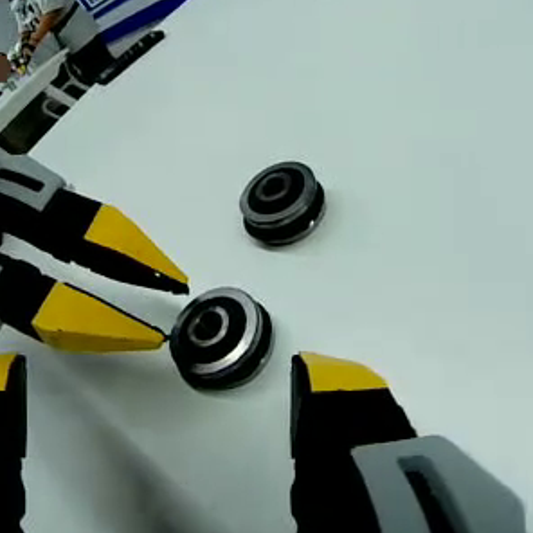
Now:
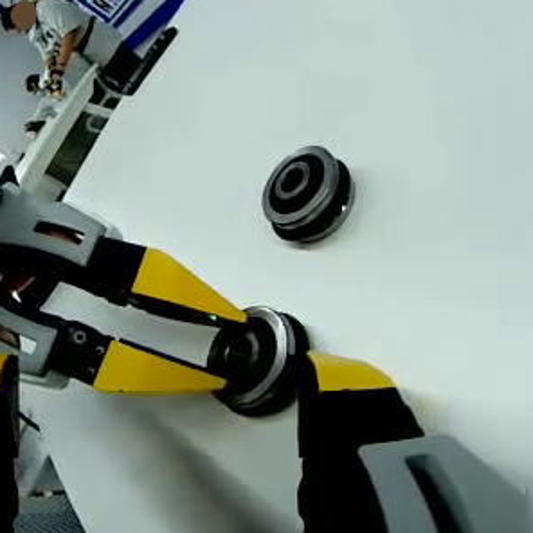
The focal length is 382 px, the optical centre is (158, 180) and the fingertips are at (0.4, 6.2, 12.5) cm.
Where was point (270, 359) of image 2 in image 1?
[236, 338]
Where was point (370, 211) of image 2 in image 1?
[340, 228]
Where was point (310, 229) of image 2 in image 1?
[282, 232]
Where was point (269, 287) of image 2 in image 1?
[235, 277]
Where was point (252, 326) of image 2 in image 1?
[224, 305]
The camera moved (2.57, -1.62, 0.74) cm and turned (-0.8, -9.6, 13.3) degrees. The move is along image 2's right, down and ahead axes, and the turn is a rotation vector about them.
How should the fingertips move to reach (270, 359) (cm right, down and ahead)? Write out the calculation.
Same point in image 1: (236, 338)
Lens distortion: noticeable, but triangulation still works here
With the camera's turn undone = (236, 338) rotated by (0.8, 9.6, -13.3) degrees = (341, 310)
Shift in x = 341 − 270 = 71 px
Pixels from centre = 341 − 158 = 183 px
Depth = (focal length × move right − pixels from centre × move ahead) / shift = (382 × 2.57 − 183 × 0.74) / 71 = (981.74 − 135.42) / 71 = 846.32 / 71 = 11.9 cm
Right of the camera ≈ 3.9 cm
Down from the camera ≈ 6.3 cm
From the fingertips = (right, down, depth) − fingertips = (3.9, 6.3, 11.9) − (0.4, 6.2, 12.5) = (3.5, 0.1, -0.6) cm
Would the fingertips close on that exact spot? maybe
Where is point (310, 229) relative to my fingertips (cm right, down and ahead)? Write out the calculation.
Same point in image 1: (282, 232)
Lens distortion: small
With the camera's turn undone = (282, 232) rotated by (0.8, 9.6, -13.3) degrees = (366, 190)
Shift in x = 366 − 310 = 56 px
Pixels from centre = 366 − 158 = 208 px
Depth = (focal length × move right − pixels from centre × move ahead) / shift = (382 × 2.57 − 208 × 0.74) / 56 = (981.74 − 153.92) / 56 = 827.82 / 56 = 14.8 cm
Right of the camera ≈ 6.3 cm
Down from the camera ≈ 2.0 cm
From the fingertips = (right, down, depth) − fingertips = (6.3, 2.0, 14.8) − (0.4, 6.2, 12.5) = (5.9, -4.2, 2.3) cm
Would the fingertips close on that exact spot? no
